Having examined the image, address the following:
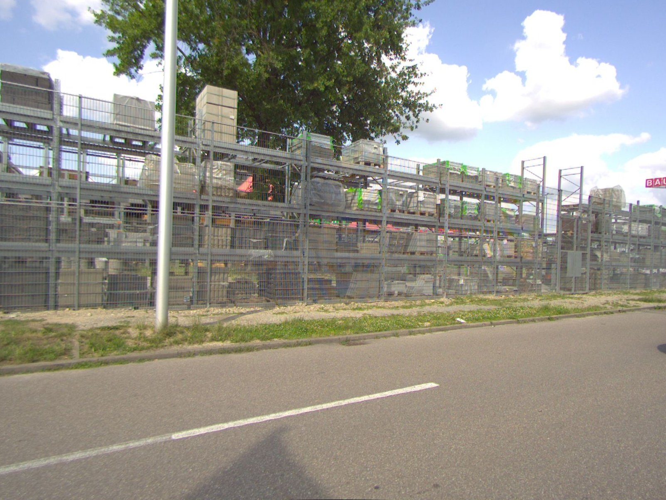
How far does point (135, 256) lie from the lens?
8611 millimetres

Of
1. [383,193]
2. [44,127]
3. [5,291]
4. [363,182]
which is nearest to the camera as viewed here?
[5,291]

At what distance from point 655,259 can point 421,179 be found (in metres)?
16.7

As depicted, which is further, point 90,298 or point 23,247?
point 90,298

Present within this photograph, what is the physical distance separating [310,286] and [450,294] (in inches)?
198

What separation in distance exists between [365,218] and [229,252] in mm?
5139

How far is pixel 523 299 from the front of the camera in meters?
13.2

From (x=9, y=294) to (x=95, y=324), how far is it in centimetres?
277

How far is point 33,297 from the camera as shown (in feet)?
26.6

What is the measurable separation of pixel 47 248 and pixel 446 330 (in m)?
8.24

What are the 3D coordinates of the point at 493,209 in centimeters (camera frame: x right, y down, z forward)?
(570, -139, 1446)

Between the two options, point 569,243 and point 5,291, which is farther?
point 569,243

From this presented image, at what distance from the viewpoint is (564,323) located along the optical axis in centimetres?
968

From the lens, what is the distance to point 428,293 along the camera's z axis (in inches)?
522

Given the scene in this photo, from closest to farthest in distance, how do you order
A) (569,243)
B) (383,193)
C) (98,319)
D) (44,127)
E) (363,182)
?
(98,319) < (44,127) < (383,193) < (363,182) < (569,243)

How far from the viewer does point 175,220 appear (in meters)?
9.39

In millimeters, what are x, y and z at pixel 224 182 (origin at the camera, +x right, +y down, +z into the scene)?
(-2689, -1607, 10210)

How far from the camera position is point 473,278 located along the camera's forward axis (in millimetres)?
14955

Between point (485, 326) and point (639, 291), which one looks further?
point (639, 291)

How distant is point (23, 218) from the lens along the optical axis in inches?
311

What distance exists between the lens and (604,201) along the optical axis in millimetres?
20234

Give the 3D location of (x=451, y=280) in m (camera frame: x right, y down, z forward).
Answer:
(4.27, 1.05, 14.70)

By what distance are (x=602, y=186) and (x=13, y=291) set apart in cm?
2348
